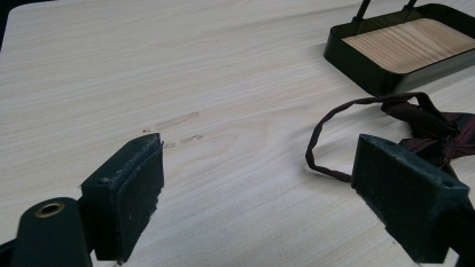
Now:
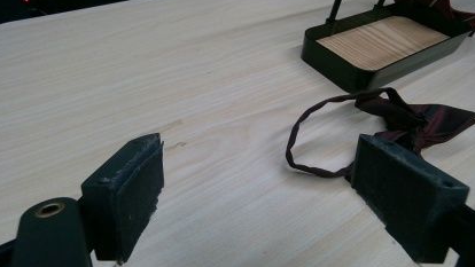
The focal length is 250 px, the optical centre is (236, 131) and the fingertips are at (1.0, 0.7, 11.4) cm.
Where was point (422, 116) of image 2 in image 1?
[455, 125]
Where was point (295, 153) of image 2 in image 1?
[316, 154]
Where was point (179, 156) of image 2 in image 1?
[195, 149]
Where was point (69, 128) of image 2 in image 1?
[85, 113]
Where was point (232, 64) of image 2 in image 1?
[252, 59]
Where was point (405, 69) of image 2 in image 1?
[434, 74]
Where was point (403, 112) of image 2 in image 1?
[433, 120]
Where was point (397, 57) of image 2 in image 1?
[427, 62]
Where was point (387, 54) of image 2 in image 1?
[415, 58]
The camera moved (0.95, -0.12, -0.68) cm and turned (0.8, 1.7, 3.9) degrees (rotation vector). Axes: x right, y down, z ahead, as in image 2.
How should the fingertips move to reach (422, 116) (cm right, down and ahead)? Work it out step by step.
Match in image 1: (455, 125)
Lens distortion: small
With the camera's turn undone = (455, 125) rotated by (-0.8, -1.7, -3.9) degrees = (441, 114)
Disparity in x = 441 - 422 = 19 px
Pixels from centre = 441 - 236 = 205 px
Depth = (focal length * move right - pixels from centre * move ahead) / disparity = (250 * 0.95 - 205 * (-0.68)) / 19 = (237.5 - (-139.4)) / 19 = 376.9 / 19 = 19.8 cm
Right of the camera ~ 14.9 cm
Down from the camera ~ -1.3 cm
From the fingertips = (right, down, depth) - fingertips = (14.9, -1.3, 19.8) - (1.0, 0.7, 11.4) = (13.9, -2.0, 8.4) cm
Between the fingers? no
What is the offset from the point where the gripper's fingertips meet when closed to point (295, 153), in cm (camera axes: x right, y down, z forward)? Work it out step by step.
Match in image 1: (316, 154)
Lens distortion: small
With the camera's turn undone = (316, 154) rotated by (-0.8, -1.7, -3.9) degrees = (309, 152)
Disparity in x = 309 - 295 = 14 px
Pixels from centre = 309 - 236 = 73 px
Depth = (focal length * move right - pixels from centre * move ahead) / disparity = (250 * 0.95 - 73 * (-0.68)) / 14 = (237.5 - (-49.64)) / 14 = 287.14 / 14 = 20.5 cm
Right of the camera = (x - centre x) * depth / focal length = (295 - 236) * 20.5 / 250 = 4.8 cm
Down from the camera = (y - centre y) * depth / focal length = (153 - 131) * 20.5 / 250 = 1.8 cm
From the fingertips = (right, down, depth) - fingertips = (4.8, 1.8, 20.5) - (1.0, 0.7, 11.4) = (3.8, 1.1, 9.1) cm
Between the fingers? no
